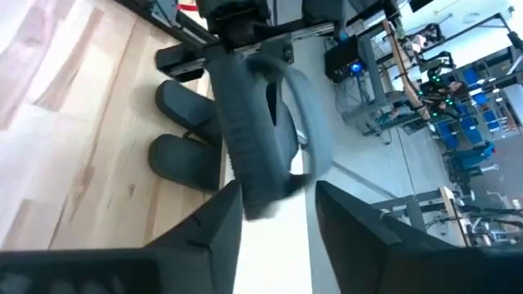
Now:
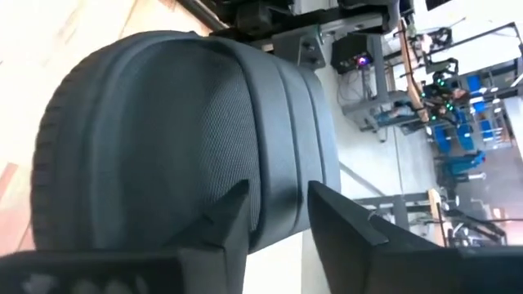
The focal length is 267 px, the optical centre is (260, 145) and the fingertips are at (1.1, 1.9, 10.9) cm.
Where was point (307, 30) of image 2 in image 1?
[282, 38]
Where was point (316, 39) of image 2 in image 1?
[291, 45]
